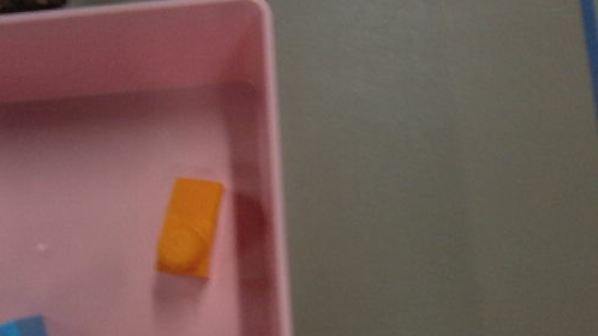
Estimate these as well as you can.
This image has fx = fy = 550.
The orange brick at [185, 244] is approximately 3.2 cm in width.
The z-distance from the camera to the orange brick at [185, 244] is 32.1 cm.
